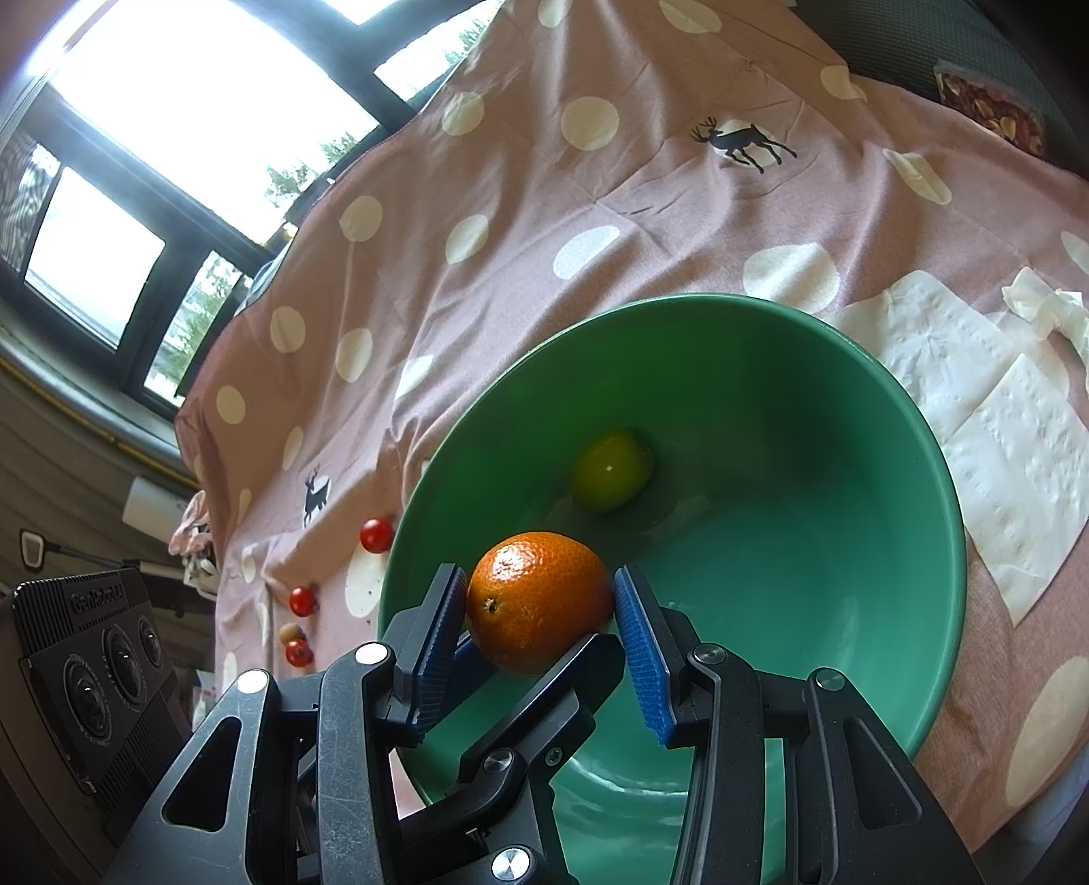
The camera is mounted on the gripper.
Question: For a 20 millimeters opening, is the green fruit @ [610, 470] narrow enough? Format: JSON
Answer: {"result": false}

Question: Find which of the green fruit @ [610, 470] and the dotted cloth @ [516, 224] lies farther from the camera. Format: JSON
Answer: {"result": "dotted cloth"}

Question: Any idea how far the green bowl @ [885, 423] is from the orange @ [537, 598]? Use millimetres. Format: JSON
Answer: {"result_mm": 107}

